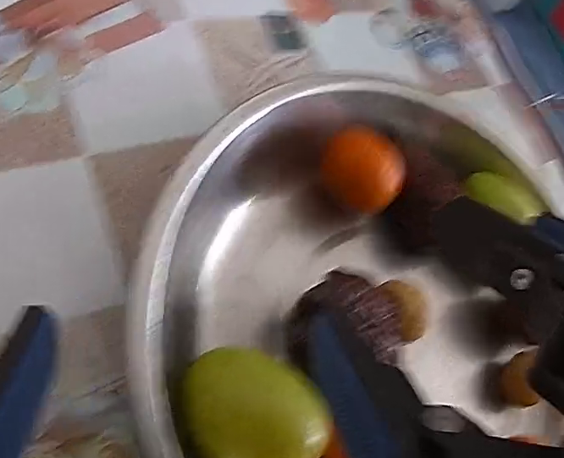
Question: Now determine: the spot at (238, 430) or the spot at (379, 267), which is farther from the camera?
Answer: The spot at (379, 267)

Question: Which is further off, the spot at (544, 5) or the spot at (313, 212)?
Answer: The spot at (544, 5)

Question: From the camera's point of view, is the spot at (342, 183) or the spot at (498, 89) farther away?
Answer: The spot at (498, 89)

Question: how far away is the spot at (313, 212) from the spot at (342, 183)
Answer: 0.018 metres

